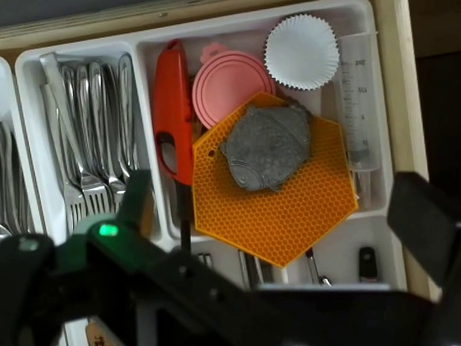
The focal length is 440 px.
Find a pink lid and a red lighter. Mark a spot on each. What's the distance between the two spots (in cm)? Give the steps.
Pink lid: at (228, 83), depth ~ 47.6 cm
Red lighter: at (171, 106), depth ~ 46.2 cm
Gap in the image plane ~ 6.6 cm
Depth gap = 47.6 - 46.2 = 1.4 cm
Straight-line distance = sqrt(gap in the image plane**2 + depth gap**2) = sqrt(6.6**2 + 1.4**2) = 6.7 cm
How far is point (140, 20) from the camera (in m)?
0.437
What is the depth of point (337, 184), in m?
0.464
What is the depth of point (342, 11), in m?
0.459
